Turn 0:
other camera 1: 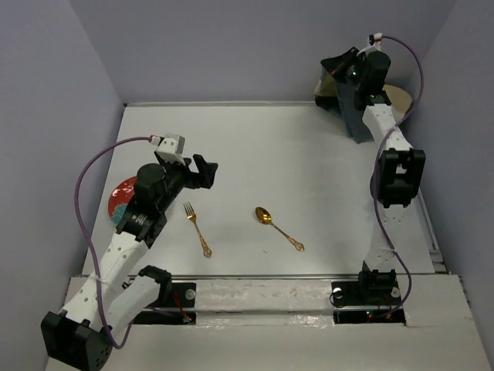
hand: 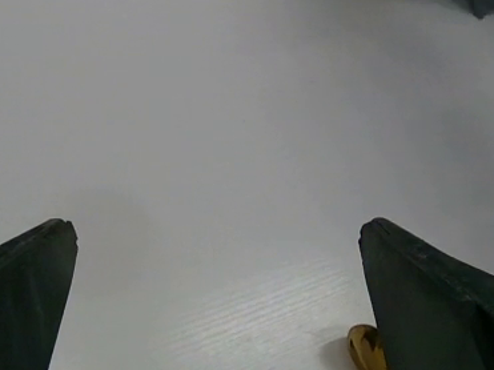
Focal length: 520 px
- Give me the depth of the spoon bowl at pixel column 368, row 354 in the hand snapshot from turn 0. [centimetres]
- It's 38.2 cm away.
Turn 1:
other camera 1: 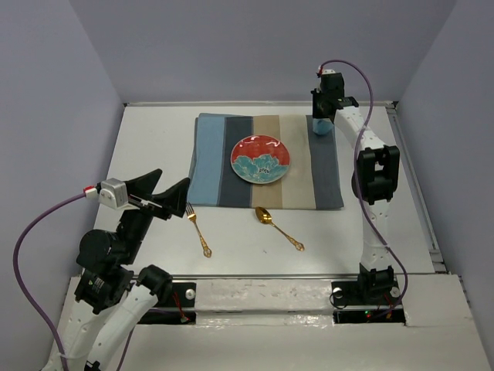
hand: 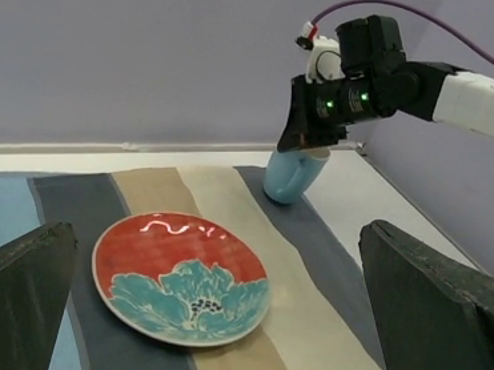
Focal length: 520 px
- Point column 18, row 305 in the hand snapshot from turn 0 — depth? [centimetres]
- It's about 11.2 cm away.
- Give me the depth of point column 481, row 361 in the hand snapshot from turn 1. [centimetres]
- 7.9 cm.
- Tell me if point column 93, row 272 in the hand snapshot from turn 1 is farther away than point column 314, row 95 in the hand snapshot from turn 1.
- nope
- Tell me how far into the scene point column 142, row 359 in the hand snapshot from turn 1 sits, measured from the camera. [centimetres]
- I'd estimate 52.7 cm.
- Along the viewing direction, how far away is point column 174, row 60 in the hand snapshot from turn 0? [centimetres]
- The depth is 48.7 cm.
